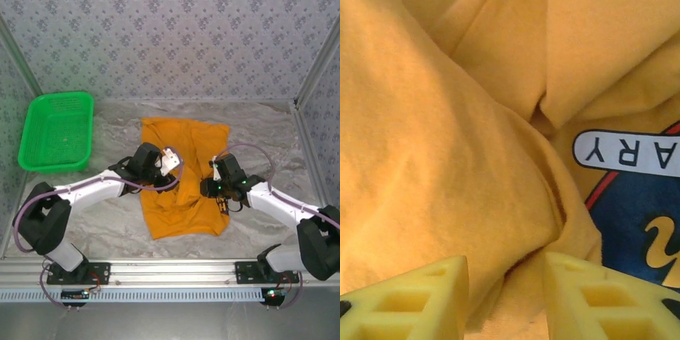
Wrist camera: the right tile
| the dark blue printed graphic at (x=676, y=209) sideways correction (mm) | right by 71 |
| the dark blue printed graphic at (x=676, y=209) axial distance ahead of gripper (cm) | 3.3 |
